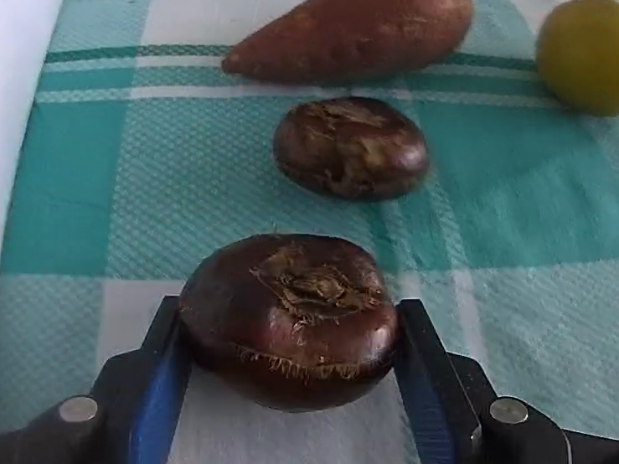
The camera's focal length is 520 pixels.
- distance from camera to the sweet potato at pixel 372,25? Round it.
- 16 cm
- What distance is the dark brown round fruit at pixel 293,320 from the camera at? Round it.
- 10 cm
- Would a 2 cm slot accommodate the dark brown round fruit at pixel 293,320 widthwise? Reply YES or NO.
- NO
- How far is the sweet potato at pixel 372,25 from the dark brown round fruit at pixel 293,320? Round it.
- 10 cm
